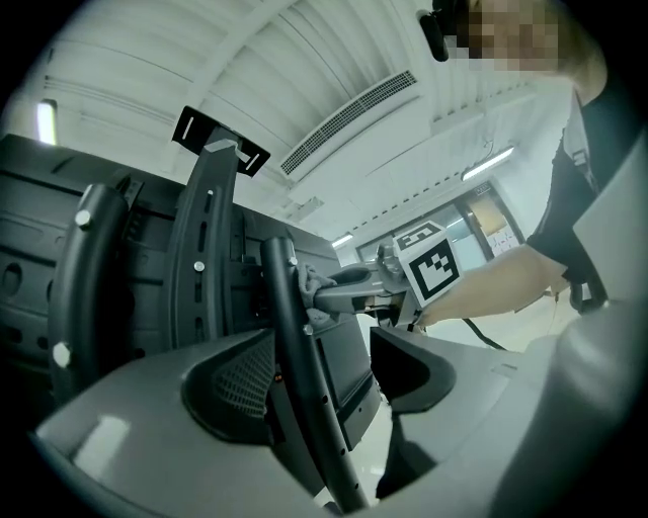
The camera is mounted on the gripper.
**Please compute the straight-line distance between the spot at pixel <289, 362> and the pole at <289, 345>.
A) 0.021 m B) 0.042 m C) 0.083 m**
A

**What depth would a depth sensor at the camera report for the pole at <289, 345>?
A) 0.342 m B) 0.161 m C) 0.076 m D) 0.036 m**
B

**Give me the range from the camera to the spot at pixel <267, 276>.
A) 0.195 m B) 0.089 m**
A

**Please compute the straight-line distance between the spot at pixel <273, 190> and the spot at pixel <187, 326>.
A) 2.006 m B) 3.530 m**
A

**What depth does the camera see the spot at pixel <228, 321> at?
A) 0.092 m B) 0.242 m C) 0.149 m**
C

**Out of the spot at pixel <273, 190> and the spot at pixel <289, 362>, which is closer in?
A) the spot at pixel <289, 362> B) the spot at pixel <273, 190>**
A

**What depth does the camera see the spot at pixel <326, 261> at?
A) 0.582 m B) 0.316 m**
A

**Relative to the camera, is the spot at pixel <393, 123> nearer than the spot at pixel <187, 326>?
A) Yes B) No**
B

